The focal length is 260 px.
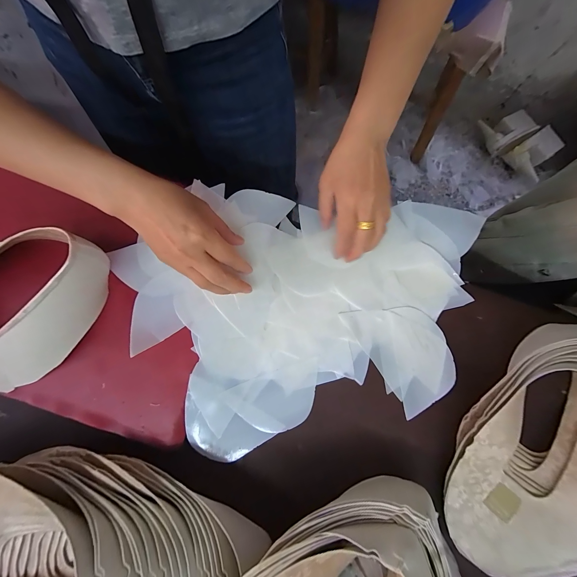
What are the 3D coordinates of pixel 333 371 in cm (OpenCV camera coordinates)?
(5.7, 10.4, 33.0)

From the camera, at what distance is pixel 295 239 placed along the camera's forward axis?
0.361 meters

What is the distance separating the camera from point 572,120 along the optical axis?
45.95 inches

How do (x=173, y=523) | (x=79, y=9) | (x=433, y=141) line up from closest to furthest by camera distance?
(x=173, y=523)
(x=79, y=9)
(x=433, y=141)

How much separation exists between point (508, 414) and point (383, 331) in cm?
15.3

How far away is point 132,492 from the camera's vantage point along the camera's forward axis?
244mm

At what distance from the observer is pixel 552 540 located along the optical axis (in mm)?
273

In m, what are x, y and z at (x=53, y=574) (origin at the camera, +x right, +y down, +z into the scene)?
(-0.233, 0.284, 0.263)

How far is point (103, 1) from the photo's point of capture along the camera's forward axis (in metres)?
0.254

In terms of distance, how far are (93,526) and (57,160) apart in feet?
1.004

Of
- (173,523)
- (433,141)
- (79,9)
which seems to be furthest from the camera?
(433,141)

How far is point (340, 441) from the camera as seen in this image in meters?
0.313

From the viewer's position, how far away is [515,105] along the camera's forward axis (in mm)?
1312

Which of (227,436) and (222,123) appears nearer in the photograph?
(227,436)

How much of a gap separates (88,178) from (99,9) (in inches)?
7.30

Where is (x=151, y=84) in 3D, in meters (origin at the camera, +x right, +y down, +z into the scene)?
(-0.189, -0.281, 0.364)

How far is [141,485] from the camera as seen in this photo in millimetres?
250

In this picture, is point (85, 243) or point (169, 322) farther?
point (169, 322)

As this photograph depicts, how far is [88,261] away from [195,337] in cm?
13.0

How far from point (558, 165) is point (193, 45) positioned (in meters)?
1.670

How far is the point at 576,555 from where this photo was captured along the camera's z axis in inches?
10.44

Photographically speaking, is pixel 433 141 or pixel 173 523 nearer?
pixel 173 523

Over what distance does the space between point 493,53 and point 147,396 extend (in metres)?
1.266
